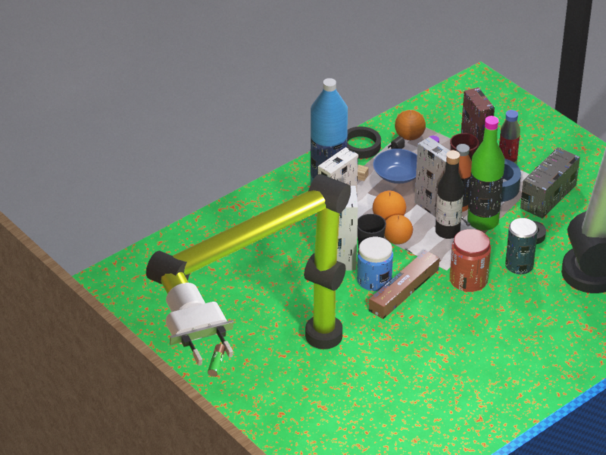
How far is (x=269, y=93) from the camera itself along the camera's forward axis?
6.28 m

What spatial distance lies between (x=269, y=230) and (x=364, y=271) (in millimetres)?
446

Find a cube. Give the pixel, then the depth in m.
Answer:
[362, 172], 4.495 m

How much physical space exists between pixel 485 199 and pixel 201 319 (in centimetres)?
93.9

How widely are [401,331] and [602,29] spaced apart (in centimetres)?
275.9

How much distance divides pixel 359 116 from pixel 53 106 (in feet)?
3.39

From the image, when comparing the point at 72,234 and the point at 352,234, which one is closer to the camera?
the point at 352,234

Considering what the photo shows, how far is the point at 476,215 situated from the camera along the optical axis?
4.35 meters

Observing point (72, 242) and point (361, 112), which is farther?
point (361, 112)

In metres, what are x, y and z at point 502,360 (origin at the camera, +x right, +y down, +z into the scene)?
(0.439, 0.292, 4.049)

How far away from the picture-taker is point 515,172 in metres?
4.46

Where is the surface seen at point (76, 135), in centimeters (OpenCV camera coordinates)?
(-75.2, -30.5, 610.5)

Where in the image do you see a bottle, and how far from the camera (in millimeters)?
(449, 199), 4270 millimeters

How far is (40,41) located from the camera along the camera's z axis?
21.347 ft

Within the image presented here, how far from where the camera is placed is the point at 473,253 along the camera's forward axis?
4.13 meters

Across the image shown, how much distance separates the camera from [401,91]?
20.640 ft

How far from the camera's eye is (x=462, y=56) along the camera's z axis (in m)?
6.44

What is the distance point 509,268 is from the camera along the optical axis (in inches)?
167.57
